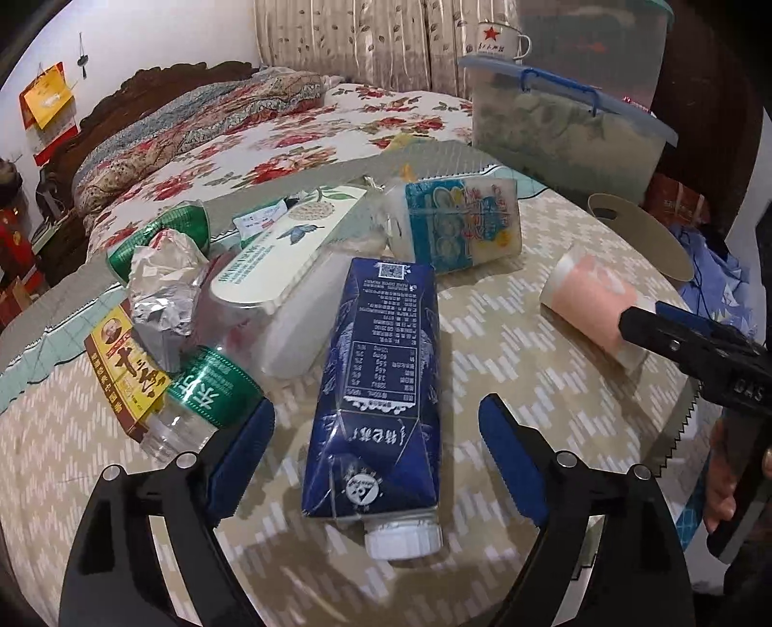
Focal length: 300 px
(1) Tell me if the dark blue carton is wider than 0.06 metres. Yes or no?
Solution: no
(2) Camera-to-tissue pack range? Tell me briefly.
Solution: It's about 0.184 metres away.
